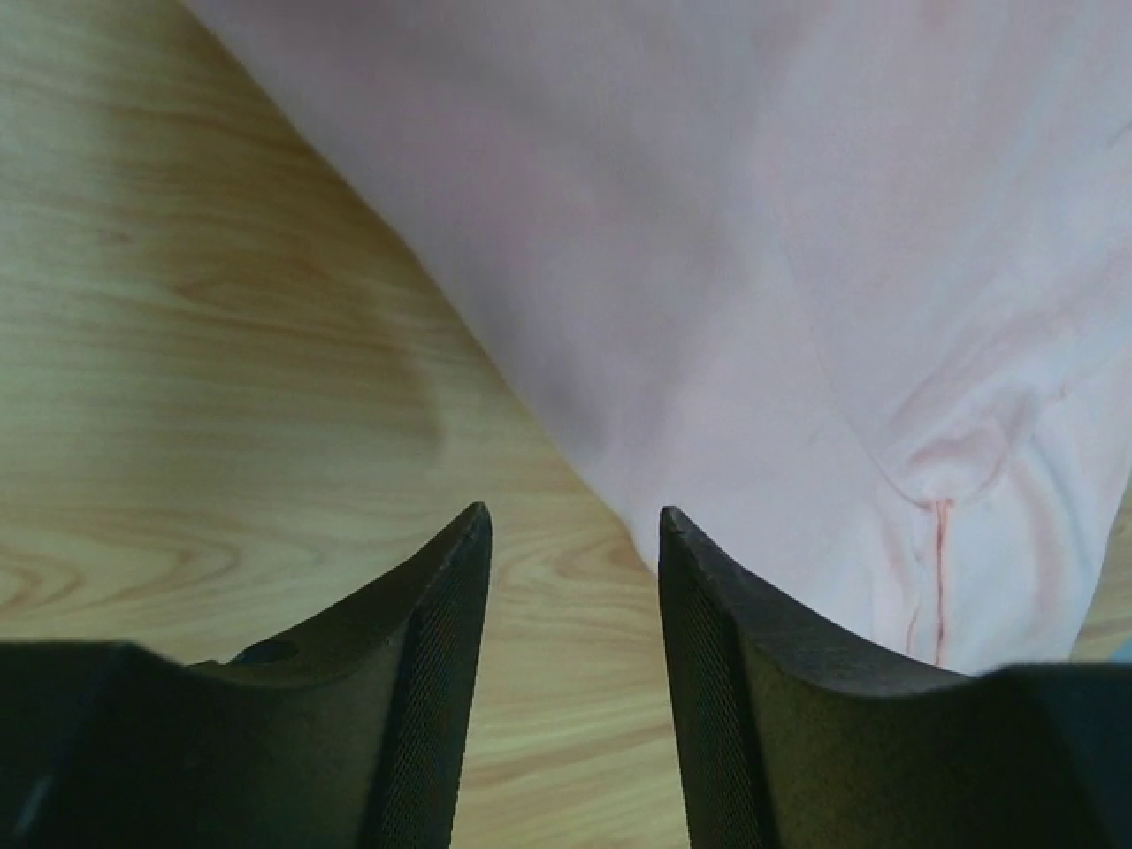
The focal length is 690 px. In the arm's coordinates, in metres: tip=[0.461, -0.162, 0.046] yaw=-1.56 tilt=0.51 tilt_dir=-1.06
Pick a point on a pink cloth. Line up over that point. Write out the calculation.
Pink cloth: at (791, 255)
Where the gripper would land: (520, 448)
Offset right in the picture ≈ 0.064 m
Offset up in the picture ≈ 0.043 m
Picture right, in the arm's axes = (cos(yaw), sin(yaw)) = (cos(-1.56), sin(-1.56)) = (0.011, -1.000)
Picture up, in the arm's axes = (-sin(yaw), cos(yaw)) = (1.000, 0.011)
Move = offset right × picture right + offset up × picture up = 0.064 × (0.011, -1.000) + 0.043 × (1.000, 0.011) = (0.044, -0.064) m
New position = tip + move = (0.461, -0.162) + (0.044, -0.064) = (0.505, -0.226) m
Length of the move = √(0.044² + (-0.064)²) = 0.078 m
Lined up before moving (within 0.02 m)? 0.078 ≥ 0.02, so no
